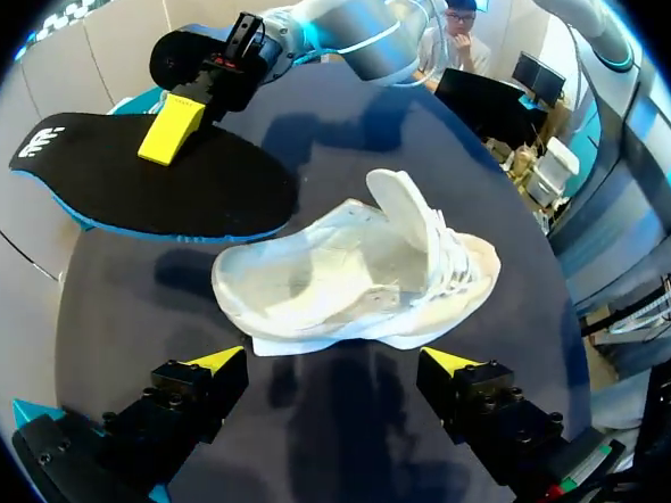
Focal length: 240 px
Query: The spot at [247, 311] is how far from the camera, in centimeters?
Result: 15.6 centimeters
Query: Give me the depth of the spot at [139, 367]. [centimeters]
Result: 20.7 centimeters
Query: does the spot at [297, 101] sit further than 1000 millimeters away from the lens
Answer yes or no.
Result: no
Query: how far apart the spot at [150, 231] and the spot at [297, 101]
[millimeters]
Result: 561 millimeters
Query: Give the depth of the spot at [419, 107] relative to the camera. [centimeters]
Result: 50.3 centimeters
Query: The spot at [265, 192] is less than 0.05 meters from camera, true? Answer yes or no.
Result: no
